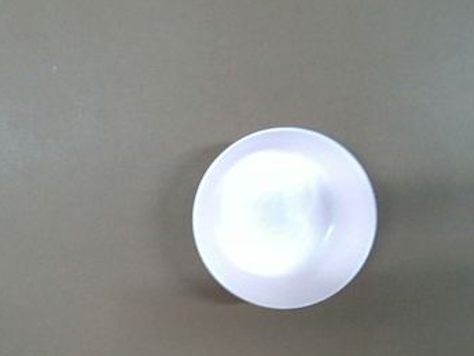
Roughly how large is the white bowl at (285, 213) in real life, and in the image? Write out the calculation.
Real span ≈ 12.1 cm
Edges: (193, 218), (375, 218)
Span in pixels = 375 − 193 = 182 px
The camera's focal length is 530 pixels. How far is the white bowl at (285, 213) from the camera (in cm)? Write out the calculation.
Depth = focal length × real span / span in pixels = 530 × 12.1 / 182 = 35.2 cm
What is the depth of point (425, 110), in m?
0.383
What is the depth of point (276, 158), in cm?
38.0
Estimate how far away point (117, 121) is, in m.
0.391
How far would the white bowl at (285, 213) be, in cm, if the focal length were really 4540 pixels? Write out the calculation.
Depth = focal length × real span / span in pixels = 4540 × 12.1 / 182 = 301.8 cm
